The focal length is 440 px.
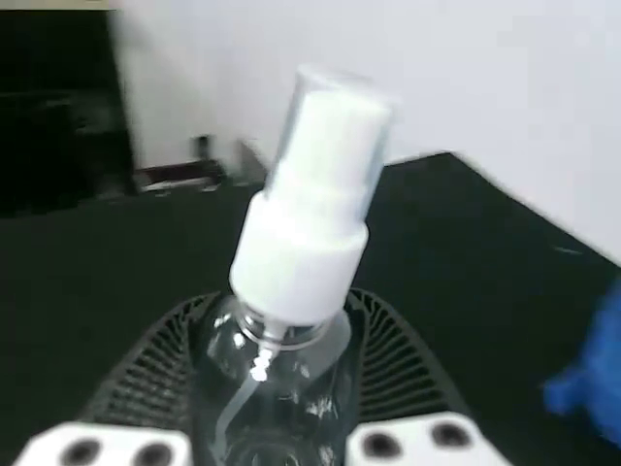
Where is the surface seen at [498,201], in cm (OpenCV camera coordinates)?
(17.6, -2.4, 40.2)

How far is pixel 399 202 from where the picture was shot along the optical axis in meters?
0.396

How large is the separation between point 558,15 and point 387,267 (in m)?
0.254

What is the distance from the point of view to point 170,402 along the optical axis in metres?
0.087

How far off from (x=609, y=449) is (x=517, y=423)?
0.151 feet

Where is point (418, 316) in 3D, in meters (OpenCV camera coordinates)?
(0.075, 0.058, 0.290)

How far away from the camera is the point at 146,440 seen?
7.4cm

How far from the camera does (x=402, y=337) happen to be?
103mm

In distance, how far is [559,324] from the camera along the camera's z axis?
28.8 centimetres

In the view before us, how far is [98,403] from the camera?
86mm

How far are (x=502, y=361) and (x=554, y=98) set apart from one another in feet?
0.820

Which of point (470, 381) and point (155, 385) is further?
point (470, 381)

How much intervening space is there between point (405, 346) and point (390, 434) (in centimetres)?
2.7

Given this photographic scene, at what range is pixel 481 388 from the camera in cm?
24.9

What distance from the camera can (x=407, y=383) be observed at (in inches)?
3.60

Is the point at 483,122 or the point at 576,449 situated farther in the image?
the point at 483,122

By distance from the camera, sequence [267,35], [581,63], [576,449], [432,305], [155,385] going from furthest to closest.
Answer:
[267,35], [581,63], [432,305], [576,449], [155,385]

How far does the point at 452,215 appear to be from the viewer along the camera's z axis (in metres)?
0.383

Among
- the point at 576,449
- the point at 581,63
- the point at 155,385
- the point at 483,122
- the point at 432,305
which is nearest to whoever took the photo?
the point at 155,385

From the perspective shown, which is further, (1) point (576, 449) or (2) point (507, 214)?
(2) point (507, 214)

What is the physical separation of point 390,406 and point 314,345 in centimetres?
2.2

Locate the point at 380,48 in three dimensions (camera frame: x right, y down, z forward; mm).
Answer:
(99, -236, 577)

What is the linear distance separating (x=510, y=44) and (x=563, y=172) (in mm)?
128
